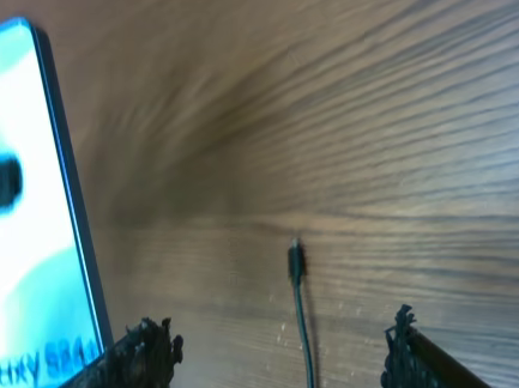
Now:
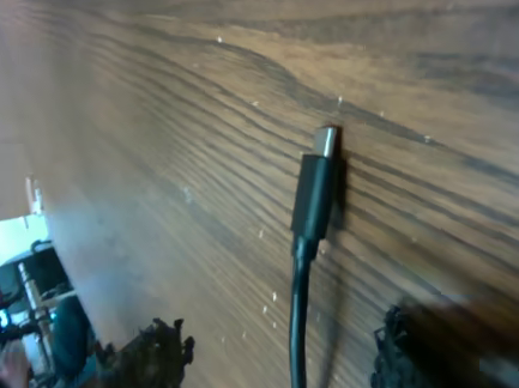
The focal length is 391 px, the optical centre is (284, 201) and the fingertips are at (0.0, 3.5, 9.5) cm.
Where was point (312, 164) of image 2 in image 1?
[292, 251]
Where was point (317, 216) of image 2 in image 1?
[297, 268]
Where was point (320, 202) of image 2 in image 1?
[297, 263]
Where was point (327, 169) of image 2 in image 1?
[298, 252]
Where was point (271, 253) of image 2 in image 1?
[278, 304]
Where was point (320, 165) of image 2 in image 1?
[295, 251]
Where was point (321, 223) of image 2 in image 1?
[299, 270]
